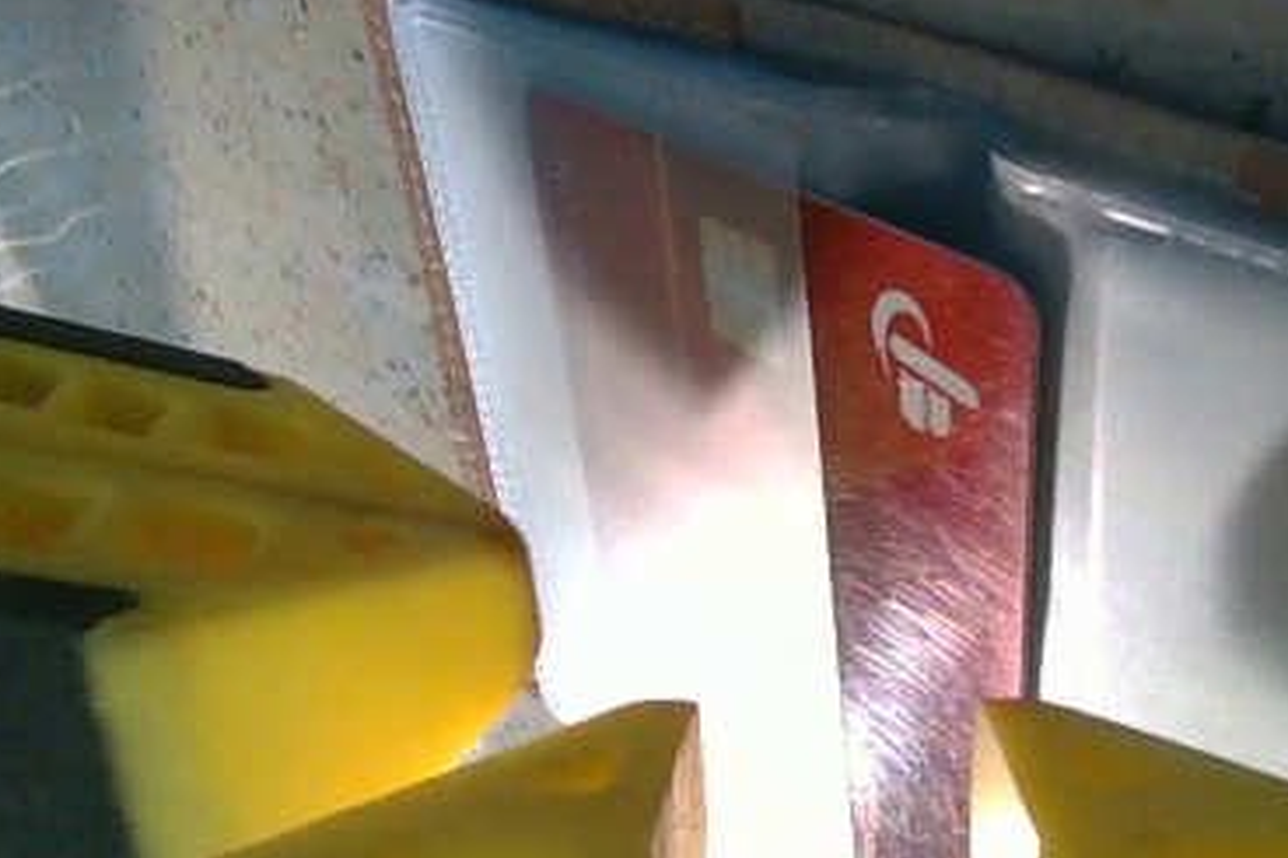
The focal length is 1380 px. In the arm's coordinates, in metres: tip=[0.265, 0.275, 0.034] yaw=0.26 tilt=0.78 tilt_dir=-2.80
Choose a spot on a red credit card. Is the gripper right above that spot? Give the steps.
Red credit card: at (918, 421)
Going straight down, the gripper lands at: (997, 635)
Offset right in the image ≈ -0.008 m
Offset up in the image ≈ 0.016 m
Image right, in the arm's axes = (cos(yaw), sin(yaw)) = (cos(0.26), sin(0.26)) = (0.966, 0.257)
Image up, in the arm's axes = (-sin(yaw), cos(yaw)) = (-0.257, 0.966)
Move = offset right × image right + offset up × image up = -0.008 × (0.966, 0.257) + 0.016 × (-0.257, 0.966) = (-0.012, 0.013) m
Target = tip + move = (0.265, 0.275) + (-0.012, 0.013) = (0.253, 0.288) m
Length of the move = √((-0.012)² + 0.013²) = 0.018 m
Lined up (within 0.02 m)? 0.018 < 0.02, so yes
